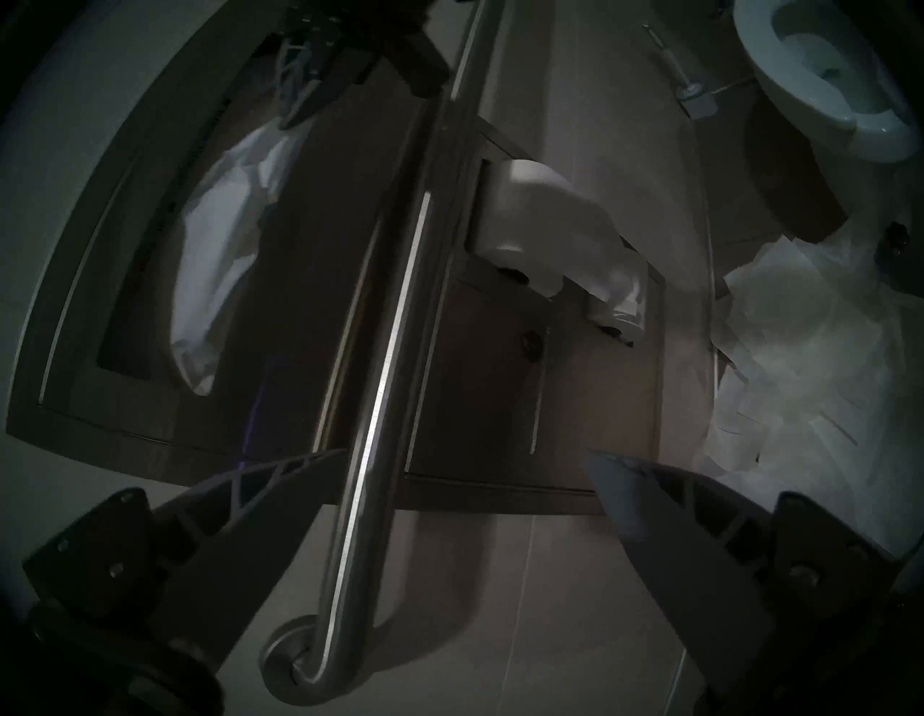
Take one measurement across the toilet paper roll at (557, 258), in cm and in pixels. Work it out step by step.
Actual size ≈ 13.3 cm
Opposite edges: (537, 292), (593, 201)
Apparent size = √((593 − 537)² + (292 − 201)²) = 107 px
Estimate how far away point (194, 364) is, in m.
0.220
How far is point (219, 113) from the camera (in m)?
0.239
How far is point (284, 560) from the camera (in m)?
0.079
